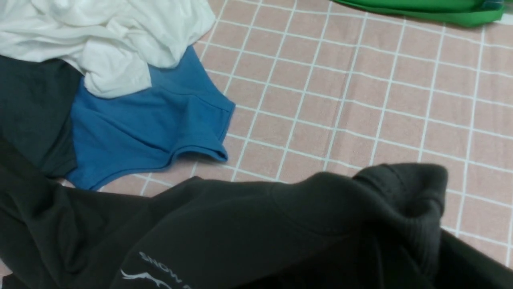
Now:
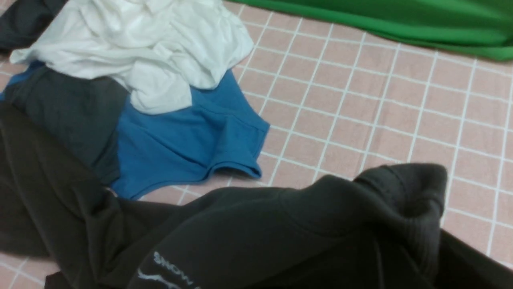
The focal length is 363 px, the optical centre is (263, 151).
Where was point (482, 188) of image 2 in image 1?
[451, 160]
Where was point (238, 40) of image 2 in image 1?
[198, 14]
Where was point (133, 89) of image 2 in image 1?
[86, 71]
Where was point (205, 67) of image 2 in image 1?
[164, 44]
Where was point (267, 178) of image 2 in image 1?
[234, 161]
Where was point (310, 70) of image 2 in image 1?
[276, 44]
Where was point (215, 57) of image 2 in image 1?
[174, 32]
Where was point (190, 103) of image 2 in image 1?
[149, 84]
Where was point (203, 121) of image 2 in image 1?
[164, 103]
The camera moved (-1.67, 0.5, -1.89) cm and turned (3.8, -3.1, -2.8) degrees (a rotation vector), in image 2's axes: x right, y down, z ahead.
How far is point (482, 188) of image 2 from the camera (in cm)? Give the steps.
Same point in image 1: (451, 160)
Lens distortion: small
With the camera's turn undone = (451, 160) rotated by (-3.8, 3.1, 2.8) degrees = (476, 195)
Parallax in y = 195 − 188 = 7 px, too small to triangulate
Depth ≈ 39.1 cm
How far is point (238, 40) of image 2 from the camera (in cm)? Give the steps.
Same point in image 1: (198, 14)
Lens distortion: small
With the camera's turn undone = (198, 14) rotated by (-3.8, 3.1, 2.8) degrees = (225, 39)
Parallax in x = 225 − 238 = -13 px
Pixels from centre = 225 − 263 = -38 px
Depth = (focal length × move right − pixels from centre × move ahead) ÷ parallax = (363 × (-1.67) − (-38) × (-1.89)) ÷ (-13) = (-606.21 − 71.82) ÷ (-13) = -678.03 ÷ (-13) = 52.2 cm
